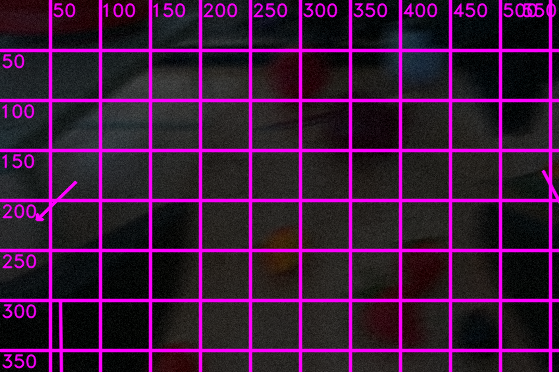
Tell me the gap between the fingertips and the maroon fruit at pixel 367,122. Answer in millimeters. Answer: 346
